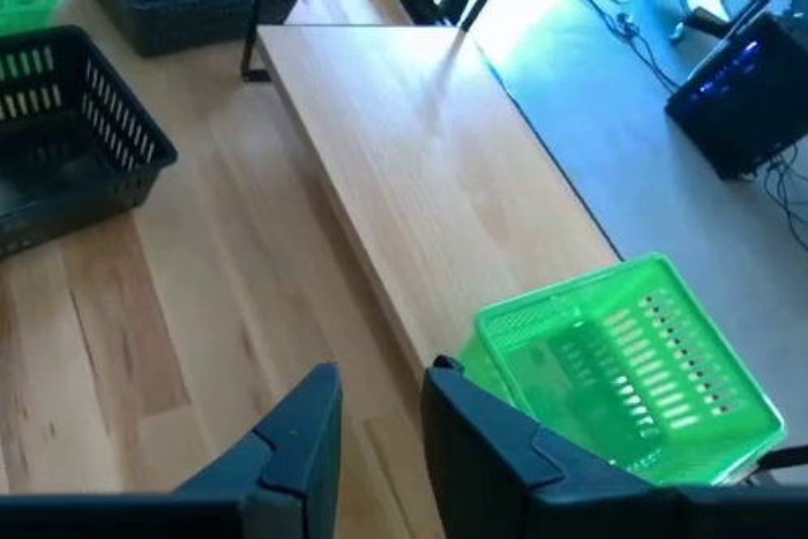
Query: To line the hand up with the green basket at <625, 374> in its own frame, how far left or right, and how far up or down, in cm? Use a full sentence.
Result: Aligning the claw with the green basket at <625, 374> in the end effector's frame takes 17.4 centimeters right and 11.0 centimeters down.
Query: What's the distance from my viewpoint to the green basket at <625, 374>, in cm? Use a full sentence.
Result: The green basket at <625, 374> has a depth from the camera of 33.4 centimeters.
